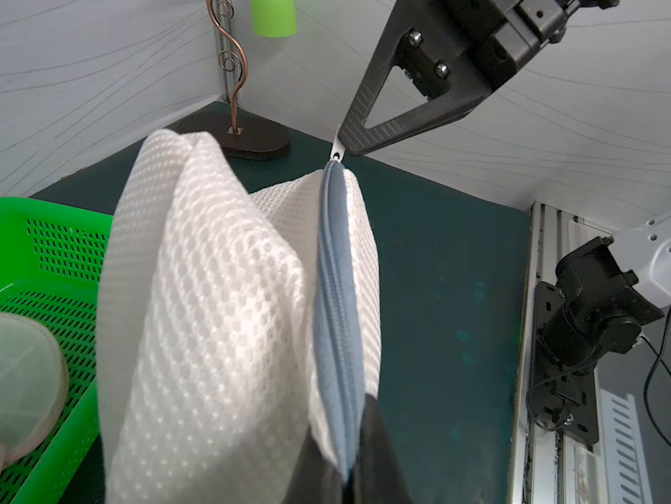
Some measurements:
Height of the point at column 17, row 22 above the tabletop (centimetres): 20
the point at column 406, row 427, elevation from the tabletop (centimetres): 0
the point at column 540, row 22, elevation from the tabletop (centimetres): 35
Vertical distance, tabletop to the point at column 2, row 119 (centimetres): 10
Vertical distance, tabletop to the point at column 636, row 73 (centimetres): 24
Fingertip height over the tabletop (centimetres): 28
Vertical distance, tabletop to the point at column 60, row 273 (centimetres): 2
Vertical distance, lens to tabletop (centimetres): 38
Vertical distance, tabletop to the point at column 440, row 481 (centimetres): 0
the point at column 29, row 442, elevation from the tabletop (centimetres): 2
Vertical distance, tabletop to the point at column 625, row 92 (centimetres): 21
